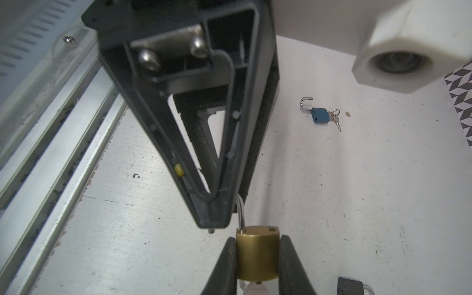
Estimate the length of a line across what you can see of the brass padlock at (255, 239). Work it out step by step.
Physical size ≈ 2.3 cm
Opposite edges: (235, 239), (279, 240)
Size in pixels = sqrt((279 - 235)^2 + (240 - 239)^2) = 44 px
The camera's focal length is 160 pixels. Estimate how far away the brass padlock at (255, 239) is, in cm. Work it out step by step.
Depth = focal length * physical size / size in pixels = 160 * 2.3 / 44 = 8.4 cm
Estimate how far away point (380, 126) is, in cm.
33.2
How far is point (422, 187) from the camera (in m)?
0.313
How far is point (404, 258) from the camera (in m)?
0.245
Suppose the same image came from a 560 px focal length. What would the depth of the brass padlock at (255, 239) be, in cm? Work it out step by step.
Depth = focal length * physical size / size in pixels = 560 * 2.3 / 44 = 29.3 cm
